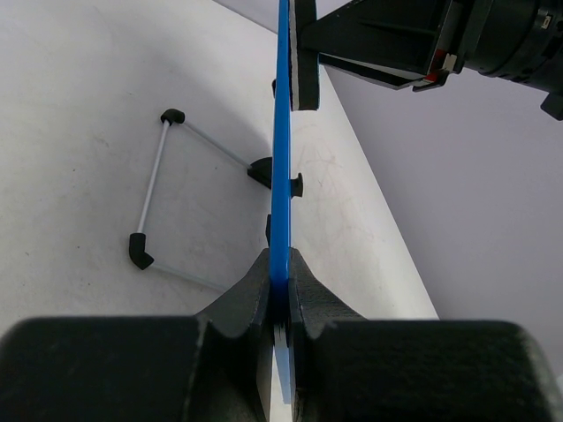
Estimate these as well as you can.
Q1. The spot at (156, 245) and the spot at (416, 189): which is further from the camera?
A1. spot at (416, 189)

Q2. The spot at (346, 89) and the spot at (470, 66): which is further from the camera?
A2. spot at (346, 89)

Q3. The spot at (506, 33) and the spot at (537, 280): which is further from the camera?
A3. spot at (537, 280)

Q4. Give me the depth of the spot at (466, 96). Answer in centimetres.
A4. 70.9

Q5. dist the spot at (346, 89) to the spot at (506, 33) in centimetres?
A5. 64.0

